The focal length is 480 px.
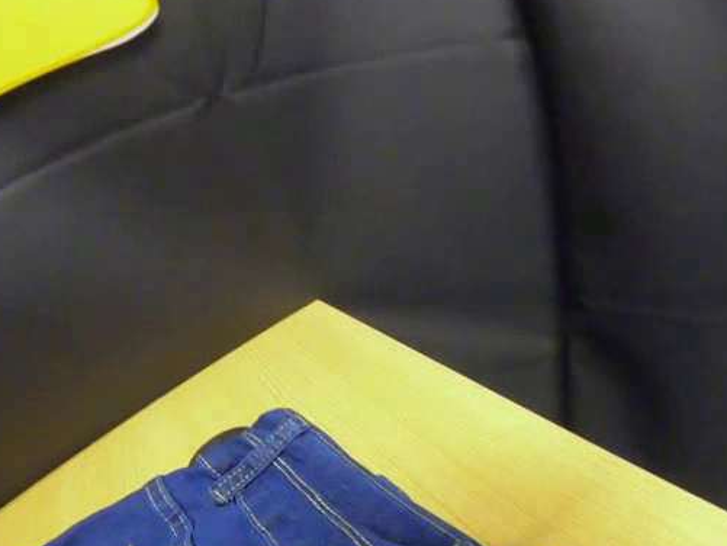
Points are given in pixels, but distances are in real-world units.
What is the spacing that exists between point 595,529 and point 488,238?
29.5 cm

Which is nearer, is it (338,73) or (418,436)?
(418,436)

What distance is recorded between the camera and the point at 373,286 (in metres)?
0.42

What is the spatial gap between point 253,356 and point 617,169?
13.60 inches

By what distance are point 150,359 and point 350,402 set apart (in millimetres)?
185

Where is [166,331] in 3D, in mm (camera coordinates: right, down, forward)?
(-162, 47, 354)

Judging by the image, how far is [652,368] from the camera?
350 mm

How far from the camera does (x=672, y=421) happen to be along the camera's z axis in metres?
0.35

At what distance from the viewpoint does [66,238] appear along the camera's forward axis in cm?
29.1

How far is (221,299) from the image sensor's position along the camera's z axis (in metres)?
0.38

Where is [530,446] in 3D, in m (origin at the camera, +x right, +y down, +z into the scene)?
(0.080, 0.091, 0.196)

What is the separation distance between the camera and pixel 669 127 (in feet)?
0.98

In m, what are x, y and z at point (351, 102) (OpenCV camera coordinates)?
(-0.011, -0.151, 0.337)

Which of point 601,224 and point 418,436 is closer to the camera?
point 418,436

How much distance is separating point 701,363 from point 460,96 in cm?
32.3

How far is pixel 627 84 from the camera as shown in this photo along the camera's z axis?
308 mm

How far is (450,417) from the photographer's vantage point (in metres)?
0.23

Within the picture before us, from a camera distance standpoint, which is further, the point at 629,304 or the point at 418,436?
the point at 629,304

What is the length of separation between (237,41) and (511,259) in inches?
12.27

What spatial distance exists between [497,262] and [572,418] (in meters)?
0.19

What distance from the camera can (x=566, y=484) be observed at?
6.54 inches
